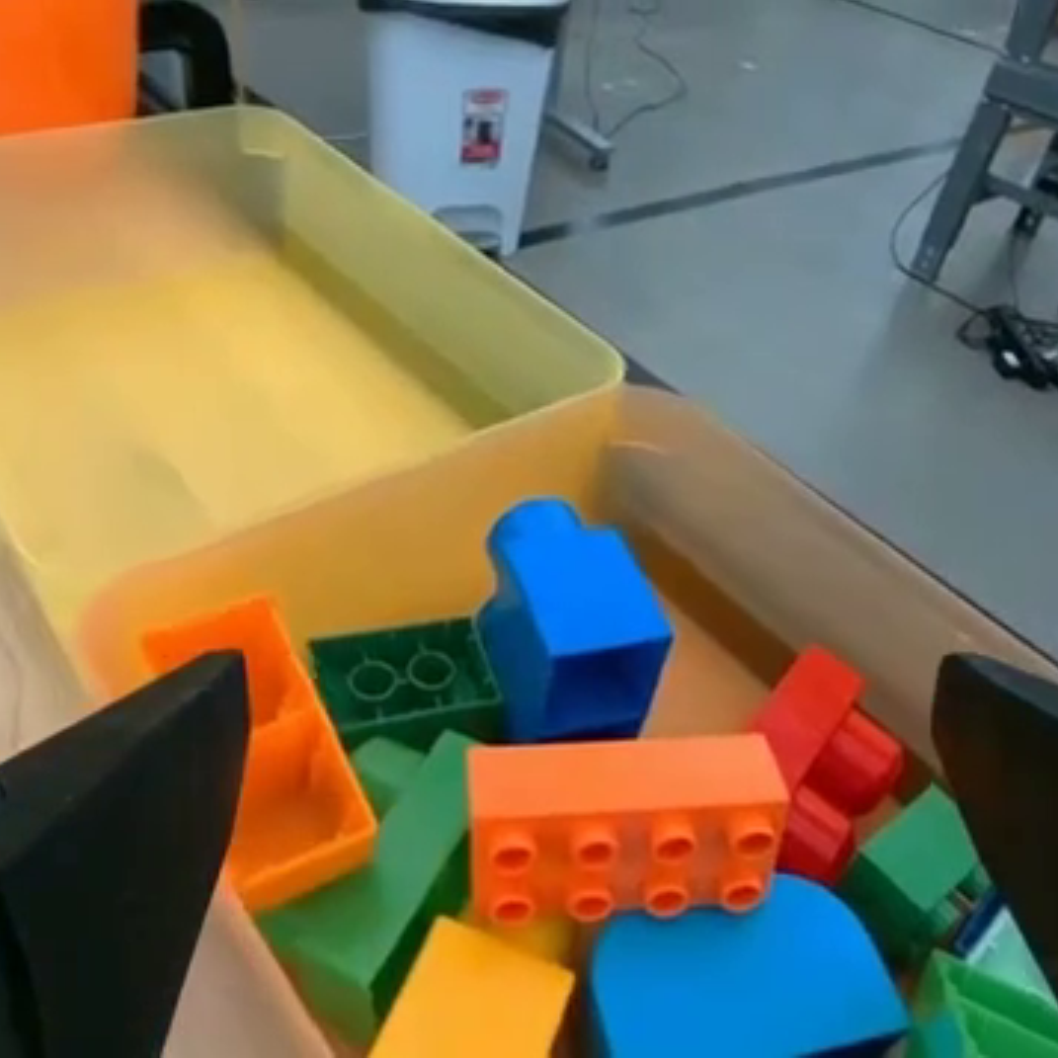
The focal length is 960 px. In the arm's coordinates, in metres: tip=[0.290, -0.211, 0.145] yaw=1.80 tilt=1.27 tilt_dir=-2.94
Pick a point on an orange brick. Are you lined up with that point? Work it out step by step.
Orange brick: at (626, 813)
Going straight down, the gripper lands: below the picture
Offset right in the picture: about 0.021 m
Offset up in the picture: about 0.040 m
Picture right, in the arm's axes = (cos(yaw), sin(yaw)) = (cos(1.80), sin(1.80)) = (-0.227, 0.974)
Picture up, in the arm's axes = (-sin(yaw), cos(yaw)) = (-0.974, -0.227)
Move = offset right * picture right + offset up * picture up = 0.021 * (-0.227, 0.974) + 0.040 * (-0.974, -0.227) = (-0.044, 0.011) m
New position = tip + move = (0.290, -0.211) + (-0.044, 0.011) = (0.246, -0.200) m
Length of the move = sqrt((-0.044)^2 + 0.011^2) = 0.045 m
Lined up (within 0.02 m)? 0.045 >= 0.02, so no
